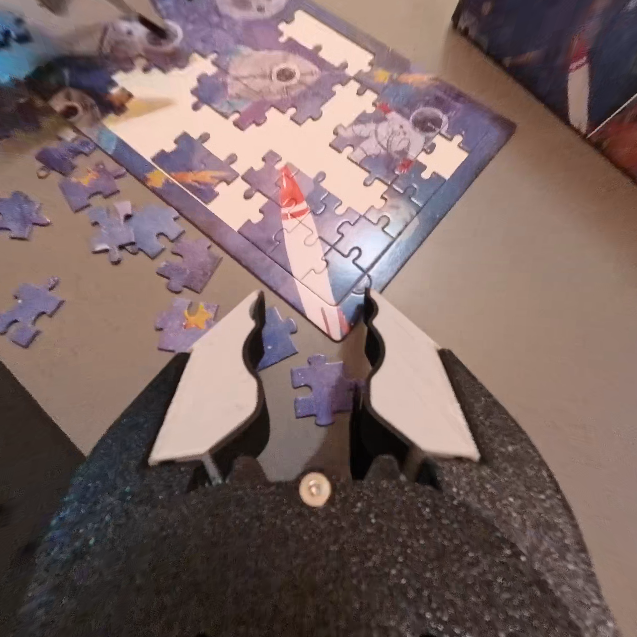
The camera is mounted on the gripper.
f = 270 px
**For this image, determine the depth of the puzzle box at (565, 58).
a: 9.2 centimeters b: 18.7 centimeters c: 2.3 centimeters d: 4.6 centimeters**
b

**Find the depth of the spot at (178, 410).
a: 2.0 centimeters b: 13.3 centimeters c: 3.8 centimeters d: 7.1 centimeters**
d

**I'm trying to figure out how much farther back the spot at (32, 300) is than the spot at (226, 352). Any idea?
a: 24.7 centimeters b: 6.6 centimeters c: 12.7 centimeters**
b

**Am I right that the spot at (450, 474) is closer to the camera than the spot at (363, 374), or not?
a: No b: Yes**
b

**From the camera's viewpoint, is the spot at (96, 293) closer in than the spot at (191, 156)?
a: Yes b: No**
a

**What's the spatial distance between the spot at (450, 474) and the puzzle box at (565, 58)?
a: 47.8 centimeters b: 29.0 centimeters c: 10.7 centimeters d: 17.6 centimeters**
b

